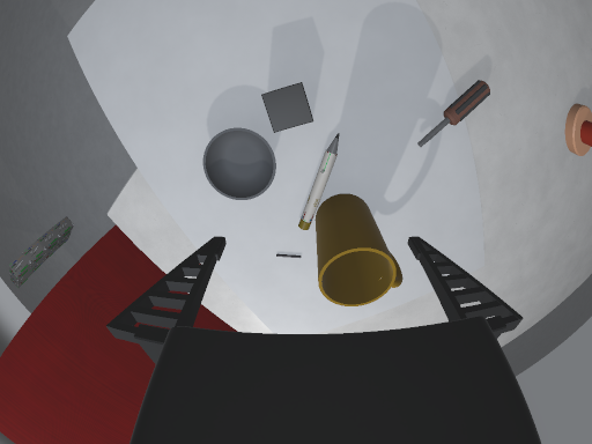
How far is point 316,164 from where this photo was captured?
0.921 ft

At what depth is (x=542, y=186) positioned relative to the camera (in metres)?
0.267

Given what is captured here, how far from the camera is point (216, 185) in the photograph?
10.79 inches

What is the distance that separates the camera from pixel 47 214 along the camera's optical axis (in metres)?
1.124

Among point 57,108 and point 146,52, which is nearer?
point 146,52

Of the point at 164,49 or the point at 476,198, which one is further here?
the point at 476,198

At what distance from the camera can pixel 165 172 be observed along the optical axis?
29.1 cm

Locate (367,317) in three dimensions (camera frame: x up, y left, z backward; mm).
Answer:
(-168, -125, -407)

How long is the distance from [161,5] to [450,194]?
17.23 inches

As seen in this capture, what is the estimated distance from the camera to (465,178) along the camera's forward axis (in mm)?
276

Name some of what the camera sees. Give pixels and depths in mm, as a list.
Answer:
- screwdriver (460, 108): 214 mm
- cube (287, 106): 214 mm
- marker (319, 184): 277 mm
- mug (357, 267): 276 mm
- bowl (239, 163): 279 mm

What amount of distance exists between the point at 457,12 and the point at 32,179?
2.137 metres

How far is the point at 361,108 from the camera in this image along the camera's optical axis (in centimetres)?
24.6

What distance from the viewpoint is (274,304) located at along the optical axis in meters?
0.397

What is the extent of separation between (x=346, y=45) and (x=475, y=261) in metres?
0.378

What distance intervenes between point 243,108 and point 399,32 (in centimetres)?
19.4

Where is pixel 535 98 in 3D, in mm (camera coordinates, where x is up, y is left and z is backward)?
(175, -341, -205)

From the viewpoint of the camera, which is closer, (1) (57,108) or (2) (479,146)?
(2) (479,146)
